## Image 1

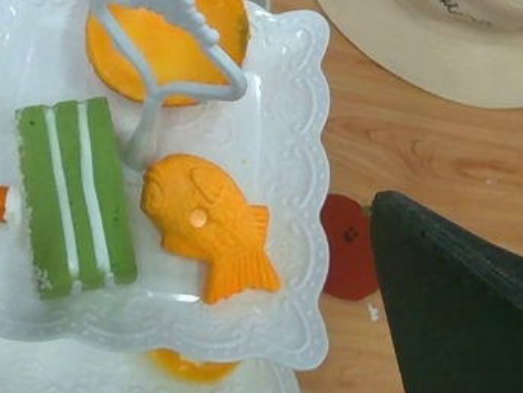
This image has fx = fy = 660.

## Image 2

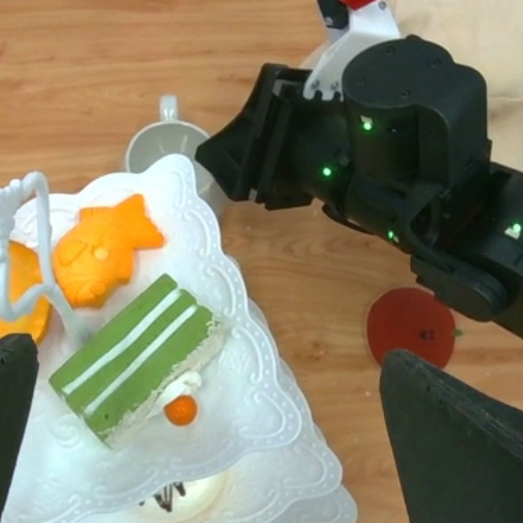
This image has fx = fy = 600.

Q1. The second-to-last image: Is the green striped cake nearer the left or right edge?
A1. left

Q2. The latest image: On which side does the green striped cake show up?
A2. left

